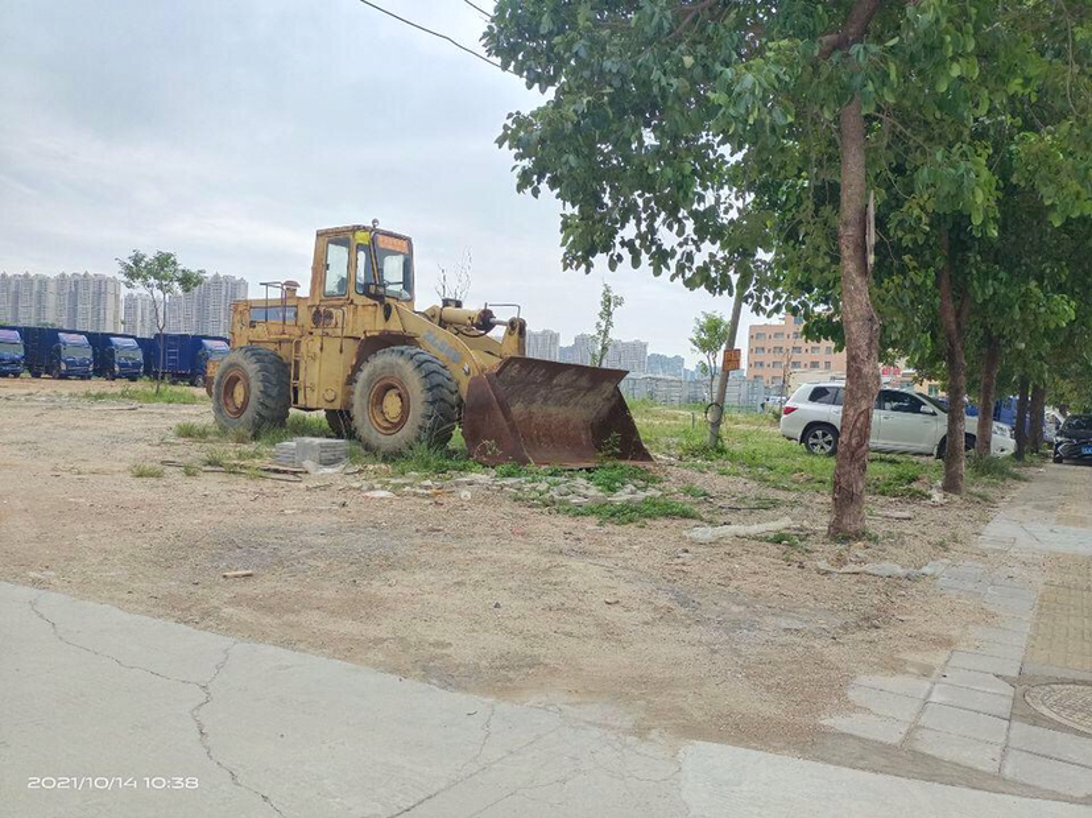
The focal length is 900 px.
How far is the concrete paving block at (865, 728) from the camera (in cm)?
407.0
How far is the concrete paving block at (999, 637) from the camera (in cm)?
572.9
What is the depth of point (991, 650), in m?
5.406
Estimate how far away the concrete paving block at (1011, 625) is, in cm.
606.2
